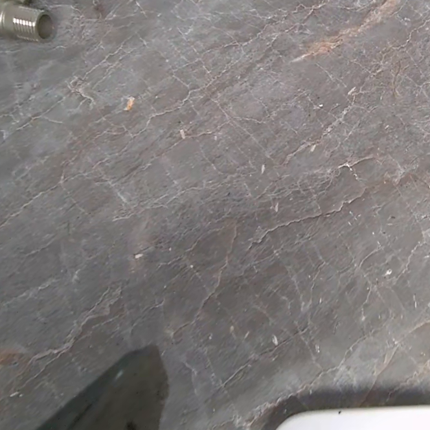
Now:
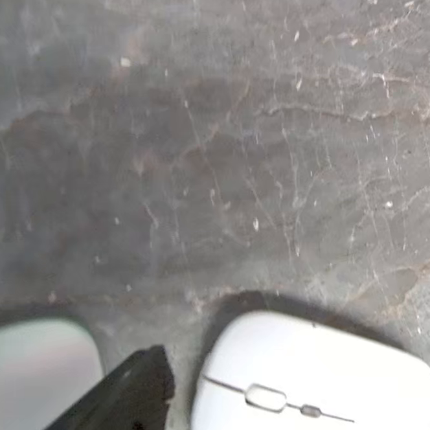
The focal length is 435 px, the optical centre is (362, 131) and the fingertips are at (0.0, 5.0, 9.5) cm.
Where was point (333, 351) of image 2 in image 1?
[366, 429]
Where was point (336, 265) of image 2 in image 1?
[356, 347]
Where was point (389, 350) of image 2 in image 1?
[421, 410]
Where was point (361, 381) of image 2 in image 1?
out of view
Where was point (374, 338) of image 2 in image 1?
[405, 403]
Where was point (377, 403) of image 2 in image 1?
out of view
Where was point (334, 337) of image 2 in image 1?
[362, 416]
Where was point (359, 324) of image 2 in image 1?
[394, 392]
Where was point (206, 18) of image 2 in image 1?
[188, 191]
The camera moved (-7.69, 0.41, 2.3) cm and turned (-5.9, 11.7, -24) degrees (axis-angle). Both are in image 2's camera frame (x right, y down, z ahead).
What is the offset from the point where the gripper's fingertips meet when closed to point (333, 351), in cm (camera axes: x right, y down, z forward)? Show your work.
Same point in image 1: (366, 429)
Lens distortion: small
With the camera's turn undone = (366, 429) rotated by (5.9, -11.7, 24) degrees = (169, 339)
Parallax in x = 169 - 333 = -164 px
Pixels from centre = 169 - 362 = -193 px
Depth = (focal length · move right - pixels from centre · move ahead) / parallax = (435 · (-7.69) - (-193) · 2.3) / (-164) = (-3345.15 - (-443.9)) / (-164) = -2901.25 / (-164) = 17.7 cm
Right of the camera ≈ -1.2 cm
Down from the camera ≈ 8.4 cm
Offset = (right, down, depth) - fingertips = (-1.2, 8.4, 17.7) - (0.0, 5.0, 9.5) = (-1.2, 3.4, 8.2) cm
If I closed now, would that point be between the fingertips? no
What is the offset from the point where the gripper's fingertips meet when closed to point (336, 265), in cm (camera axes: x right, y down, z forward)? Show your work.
Same point in image 1: (356, 347)
Lens distortion: small
With the camera's turn undone = (356, 347) rotated by (5.9, -11.7, 24) degrees = (191, 264)
Parallax in x = 191 - 336 = -145 px
Pixels from centre = 191 - 362 = -171 px
Depth = (focal length · move right - pixels from centre · move ahead) / parallax = (435 · (-7.69) - (-171) · 2.3) / (-145) = (-3345.15 - (-393.3)) / (-145) = -2951.85 / (-145) = 20.4 cm
Right of the camera ≈ -1.2 cm
Down from the camera ≈ 5.9 cm
Offset = (right, down, depth) - fingertips = (-1.2, 5.9, 20.4) - (0.0, 5.0, 9.5) = (-1.2, 0.9, 10.9) cm
If I closed now, would that point be between the fingertips? no
